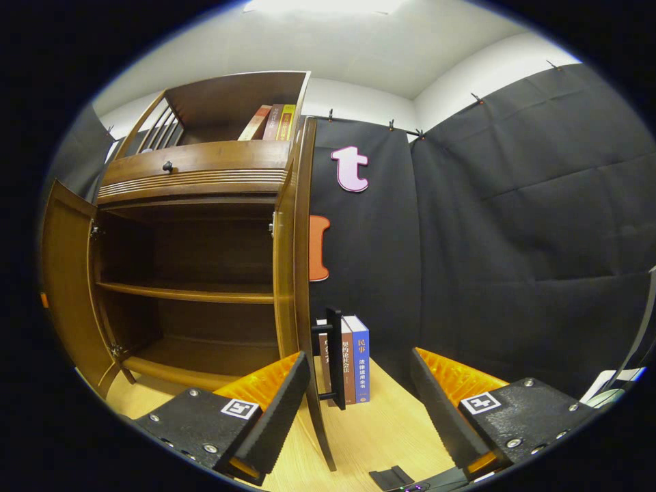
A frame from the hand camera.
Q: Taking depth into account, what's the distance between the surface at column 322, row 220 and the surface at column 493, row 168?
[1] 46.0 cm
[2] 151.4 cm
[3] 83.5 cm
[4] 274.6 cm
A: [3] 83.5 cm
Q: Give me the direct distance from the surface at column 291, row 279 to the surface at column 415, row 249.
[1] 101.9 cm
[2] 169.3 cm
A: [1] 101.9 cm
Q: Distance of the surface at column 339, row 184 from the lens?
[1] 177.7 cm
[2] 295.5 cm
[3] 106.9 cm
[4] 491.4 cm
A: [3] 106.9 cm
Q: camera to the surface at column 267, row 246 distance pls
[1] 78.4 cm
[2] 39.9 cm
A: [1] 78.4 cm
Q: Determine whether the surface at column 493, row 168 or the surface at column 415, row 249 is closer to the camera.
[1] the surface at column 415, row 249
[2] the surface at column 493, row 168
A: [2] the surface at column 493, row 168
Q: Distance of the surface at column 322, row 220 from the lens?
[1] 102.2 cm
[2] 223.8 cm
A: [1] 102.2 cm
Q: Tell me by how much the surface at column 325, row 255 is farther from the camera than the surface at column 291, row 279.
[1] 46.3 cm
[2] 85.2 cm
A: [2] 85.2 cm
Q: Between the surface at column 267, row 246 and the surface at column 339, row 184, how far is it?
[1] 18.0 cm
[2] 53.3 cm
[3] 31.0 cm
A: [2] 53.3 cm
